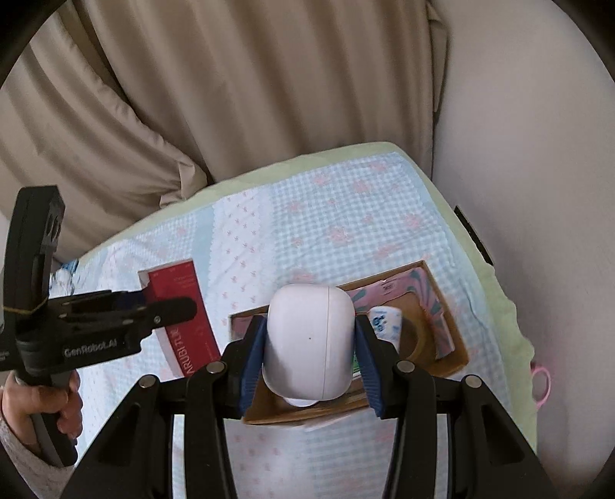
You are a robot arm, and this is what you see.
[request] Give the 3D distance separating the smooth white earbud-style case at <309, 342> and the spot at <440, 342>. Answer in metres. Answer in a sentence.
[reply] distance from the smooth white earbud-style case at <309, 342> to the spot at <440, 342> is roughly 0.282 metres
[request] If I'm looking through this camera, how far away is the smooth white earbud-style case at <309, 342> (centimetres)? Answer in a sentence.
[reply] The smooth white earbud-style case at <309, 342> lies at roughly 10.6 centimetres from the camera.
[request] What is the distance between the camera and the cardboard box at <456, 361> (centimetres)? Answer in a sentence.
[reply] Along the camera's viewing axis, the cardboard box at <456, 361> is 24.3 centimetres out.
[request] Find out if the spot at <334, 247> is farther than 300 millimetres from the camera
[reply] Yes
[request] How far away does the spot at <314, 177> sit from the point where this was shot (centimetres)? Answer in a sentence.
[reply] The spot at <314, 177> sits 59.0 centimetres from the camera.
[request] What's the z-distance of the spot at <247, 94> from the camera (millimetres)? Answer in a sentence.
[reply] Along the camera's viewing axis, the spot at <247, 94> is 525 millimetres out.
